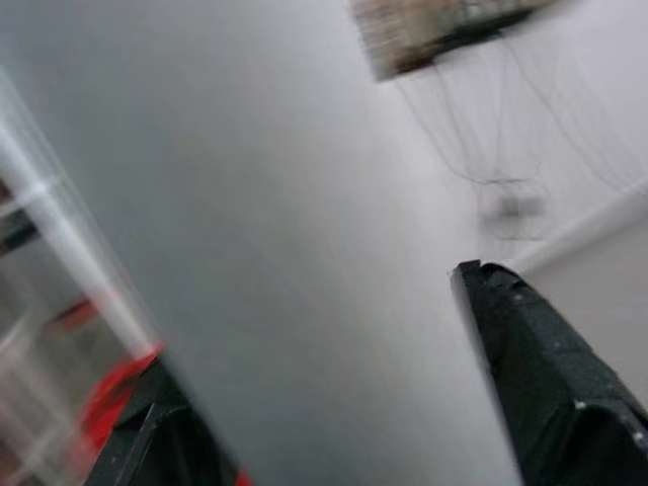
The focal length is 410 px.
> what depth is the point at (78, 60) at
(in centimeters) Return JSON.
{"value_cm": 4.5}
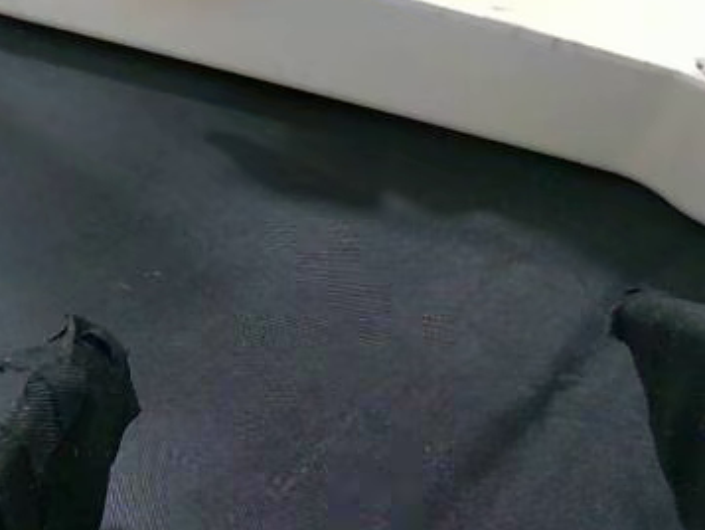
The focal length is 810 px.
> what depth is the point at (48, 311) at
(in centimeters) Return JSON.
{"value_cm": 17.7}
